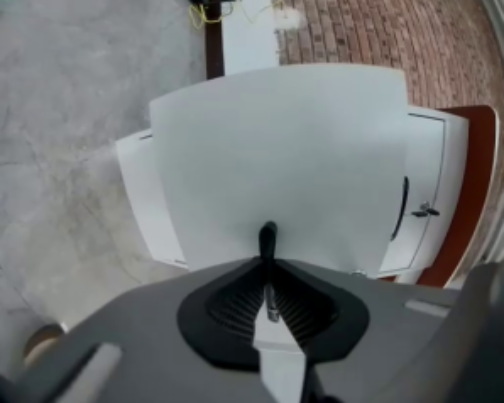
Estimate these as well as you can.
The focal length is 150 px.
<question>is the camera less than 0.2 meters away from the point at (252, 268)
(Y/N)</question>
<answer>Y</answer>
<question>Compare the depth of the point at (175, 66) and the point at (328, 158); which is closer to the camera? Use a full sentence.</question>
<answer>Depth-wise, of the point at (175, 66) and the point at (328, 158), the nearer is the point at (328, 158).</answer>
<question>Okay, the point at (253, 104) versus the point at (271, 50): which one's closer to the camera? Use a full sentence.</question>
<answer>In this photo, of the point at (253, 104) and the point at (271, 50), the one closer to the camera is the point at (253, 104).</answer>
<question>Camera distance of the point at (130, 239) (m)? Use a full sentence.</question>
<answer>The point at (130, 239) sits 0.327 meters from the camera.</answer>
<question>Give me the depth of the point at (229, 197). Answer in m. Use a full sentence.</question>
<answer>In camera coordinates, the point at (229, 197) has a depth of 0.111 meters.</answer>
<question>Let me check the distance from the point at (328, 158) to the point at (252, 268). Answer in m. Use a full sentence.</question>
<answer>As the crow flies, the point at (328, 158) to the point at (252, 268) is 0.084 meters.</answer>
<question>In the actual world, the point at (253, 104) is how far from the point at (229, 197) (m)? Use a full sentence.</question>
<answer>The distance of the point at (253, 104) from the point at (229, 197) is about 0.072 meters.</answer>
